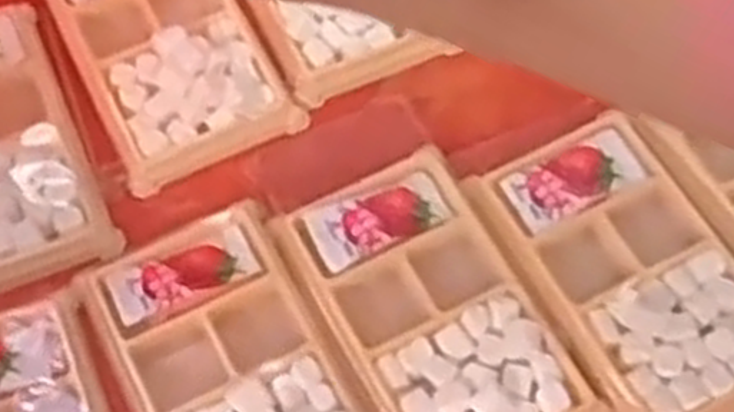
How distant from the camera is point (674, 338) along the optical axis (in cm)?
43.0

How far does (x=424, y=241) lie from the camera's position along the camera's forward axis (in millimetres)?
454

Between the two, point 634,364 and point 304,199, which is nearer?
point 634,364

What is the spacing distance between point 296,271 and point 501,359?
8.7cm

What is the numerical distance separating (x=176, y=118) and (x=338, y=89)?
72 millimetres

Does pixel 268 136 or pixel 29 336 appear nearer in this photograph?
pixel 29 336

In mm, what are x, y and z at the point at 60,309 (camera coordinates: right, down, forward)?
(-121, 41, 446)

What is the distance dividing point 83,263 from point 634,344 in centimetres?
22.2

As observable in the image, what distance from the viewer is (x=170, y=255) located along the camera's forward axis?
456 mm

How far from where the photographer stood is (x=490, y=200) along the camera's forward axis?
46.4cm

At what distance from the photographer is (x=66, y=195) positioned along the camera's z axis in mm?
467

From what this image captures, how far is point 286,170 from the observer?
0.483 m

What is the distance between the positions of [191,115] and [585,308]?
0.599 feet

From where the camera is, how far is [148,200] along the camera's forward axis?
0.476 metres

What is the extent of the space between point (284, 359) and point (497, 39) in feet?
0.568

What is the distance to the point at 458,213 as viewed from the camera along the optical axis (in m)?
0.462

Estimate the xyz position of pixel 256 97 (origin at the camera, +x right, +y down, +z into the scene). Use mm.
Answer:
(-47, -46, 487)

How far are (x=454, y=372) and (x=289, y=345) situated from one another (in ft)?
0.208

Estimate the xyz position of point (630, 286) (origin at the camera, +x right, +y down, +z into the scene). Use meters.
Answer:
(0.102, 0.031, 0.442)

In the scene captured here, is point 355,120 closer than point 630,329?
No

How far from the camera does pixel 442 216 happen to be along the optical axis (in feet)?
1.514
